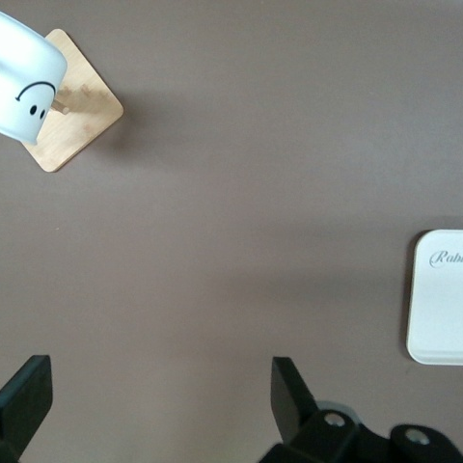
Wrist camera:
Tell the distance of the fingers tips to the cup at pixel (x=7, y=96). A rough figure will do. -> About 26 cm straight-line.
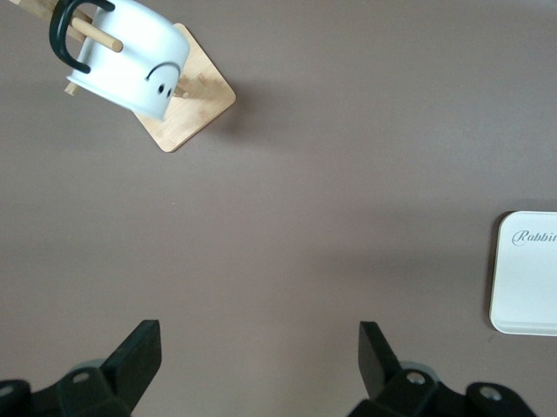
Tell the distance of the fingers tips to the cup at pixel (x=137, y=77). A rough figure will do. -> About 25 cm straight-line.
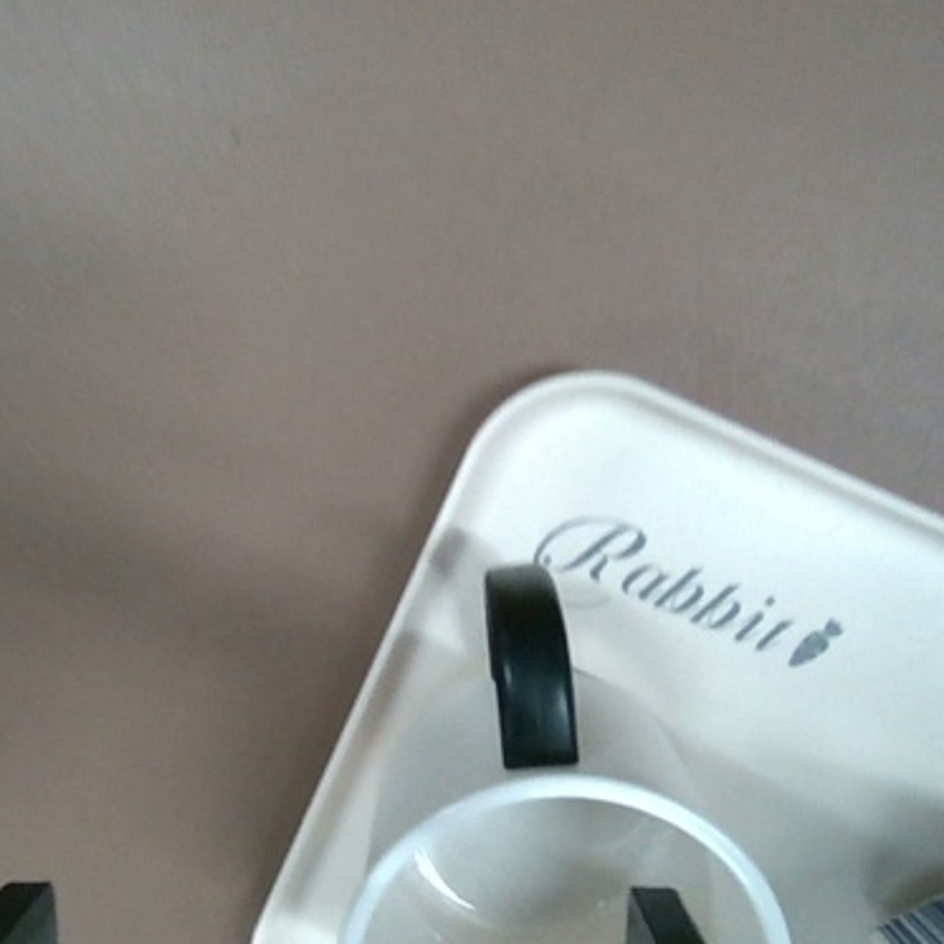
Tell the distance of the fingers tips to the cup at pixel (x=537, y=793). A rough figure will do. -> About 5 cm straight-line.
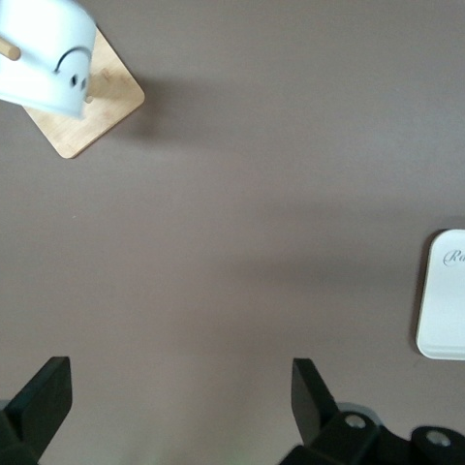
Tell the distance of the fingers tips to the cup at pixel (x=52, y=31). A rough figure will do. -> About 27 cm straight-line.
